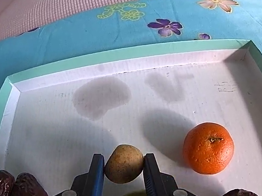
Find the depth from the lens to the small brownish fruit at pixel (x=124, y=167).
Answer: ~11.0 cm
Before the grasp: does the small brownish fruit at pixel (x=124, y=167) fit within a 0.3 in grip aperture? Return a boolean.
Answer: False
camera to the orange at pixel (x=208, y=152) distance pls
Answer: ~11.5 cm
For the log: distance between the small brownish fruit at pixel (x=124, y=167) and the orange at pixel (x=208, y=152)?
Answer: ~5.8 cm
